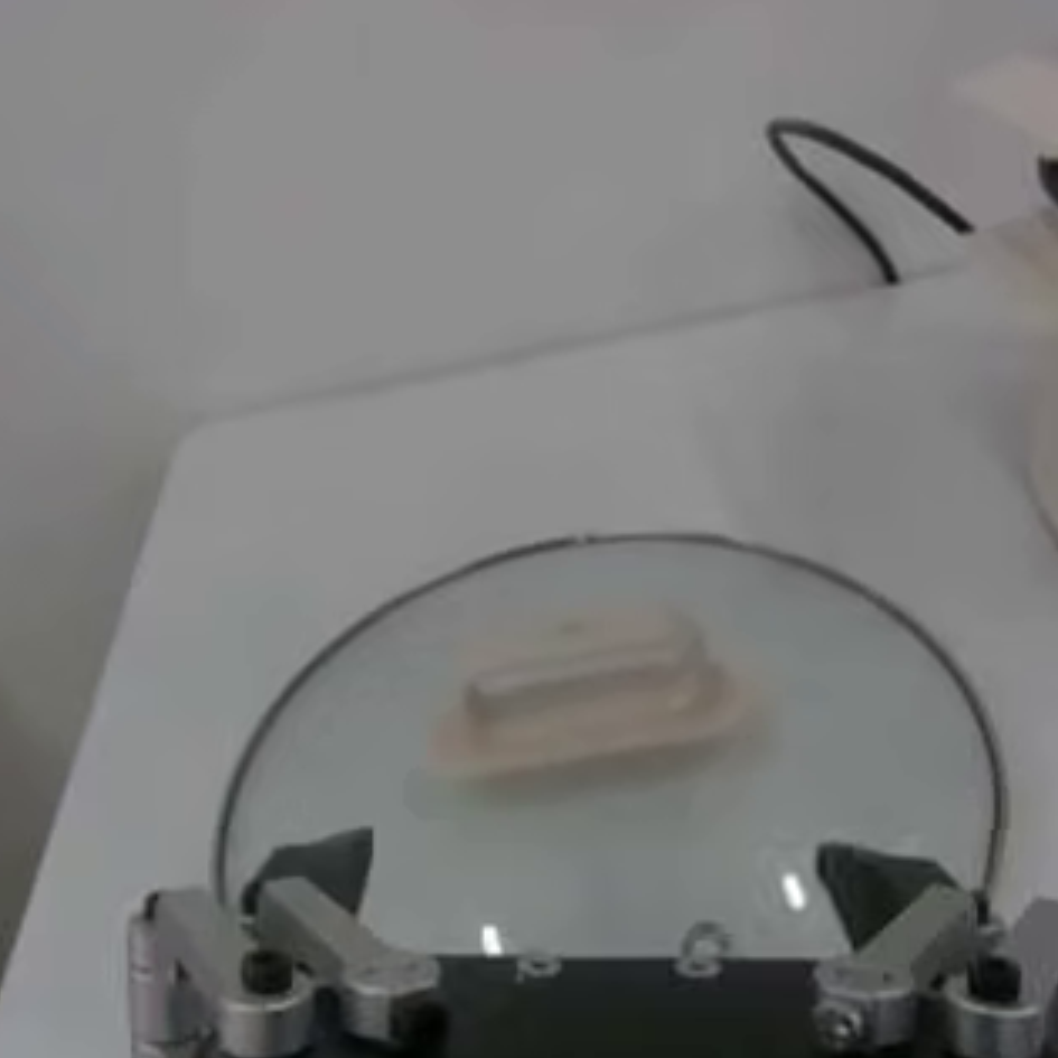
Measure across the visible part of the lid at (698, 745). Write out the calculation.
True span ≈ 28.3 cm
Opposite edges: (250, 745), (992, 745)
Apparent span = 992 − 250 = 742 px
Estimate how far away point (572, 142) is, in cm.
62.1
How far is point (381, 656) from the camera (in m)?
0.47
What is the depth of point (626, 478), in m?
0.56
